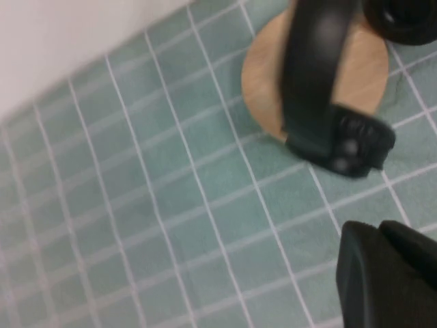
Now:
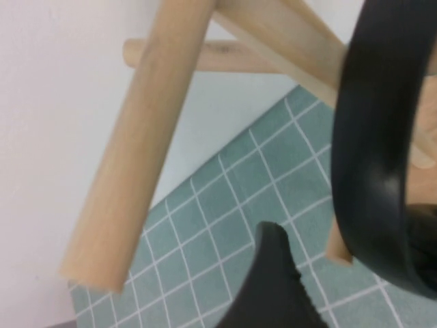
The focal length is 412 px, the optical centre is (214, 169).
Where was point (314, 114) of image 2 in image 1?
[222, 39]
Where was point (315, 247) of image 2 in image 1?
[208, 161]
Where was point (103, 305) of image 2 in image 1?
out of view
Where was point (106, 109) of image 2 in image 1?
out of view
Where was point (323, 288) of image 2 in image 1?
[210, 196]
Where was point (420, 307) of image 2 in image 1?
[292, 210]
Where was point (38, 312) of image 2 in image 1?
out of view
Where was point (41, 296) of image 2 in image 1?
out of view
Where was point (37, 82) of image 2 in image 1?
out of view
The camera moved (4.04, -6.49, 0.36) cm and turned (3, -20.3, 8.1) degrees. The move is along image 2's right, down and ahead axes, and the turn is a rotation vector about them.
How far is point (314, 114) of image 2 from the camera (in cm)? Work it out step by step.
In image 1: (222, 39)
Lens distortion: small
With the camera's turn undone = (222, 39) rotated by (-3, 20.3, -8.1) degrees = (355, 44)
Shift in y = 44 - 114 = -70 px
Pixels from centre = 44 - 169 = -125 px
Depth = (focal length × move down - pixels from centre × move ahead) / shift = (412 × (-6.49) - (-125) × 0.36) / (-70) = (-2673.88 - (-45)) / (-70) = -2628.88 / (-70) = 37.6 cm
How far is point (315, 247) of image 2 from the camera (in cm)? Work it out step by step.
In image 1: (208, 161)
Lens distortion: small
With the camera's turn undone = (208, 161) rotated by (-3, 20.3, -8.1) degrees = (360, 173)
Shift in y = 173 - 247 = -74 px
Pixels from centre = 173 - 169 = 4 px
Depth = (focal length × move down - pixels from centre × move ahead) / shift = (412 × (-6.49) - 4 × 0.36) / (-74) = (-2673.88 - 1.44) / (-74) = -2675.32 / (-74) = 36.2 cm
